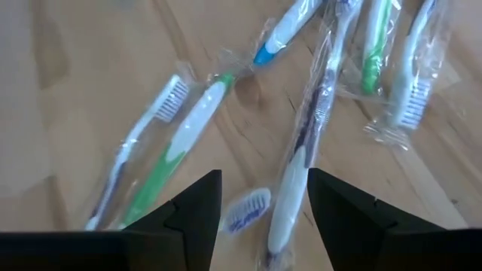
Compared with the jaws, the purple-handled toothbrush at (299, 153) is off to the right.
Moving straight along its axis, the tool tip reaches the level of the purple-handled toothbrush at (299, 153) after 2.9 cm.
